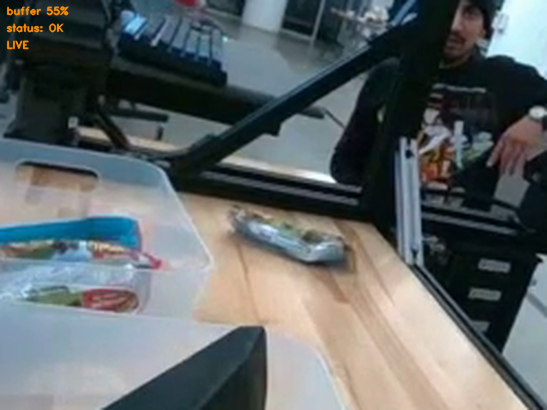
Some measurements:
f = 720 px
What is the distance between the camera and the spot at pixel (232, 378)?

~3.4 inches

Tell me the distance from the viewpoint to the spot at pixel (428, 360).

~22.1 inches

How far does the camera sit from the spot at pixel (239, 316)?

~22.2 inches

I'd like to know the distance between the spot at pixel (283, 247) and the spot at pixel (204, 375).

~24.8 inches

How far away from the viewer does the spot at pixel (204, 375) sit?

~3.4 inches

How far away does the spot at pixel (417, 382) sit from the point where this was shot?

~20.8 inches

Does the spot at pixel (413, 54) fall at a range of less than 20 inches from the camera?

nope

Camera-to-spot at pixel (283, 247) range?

~28.1 inches

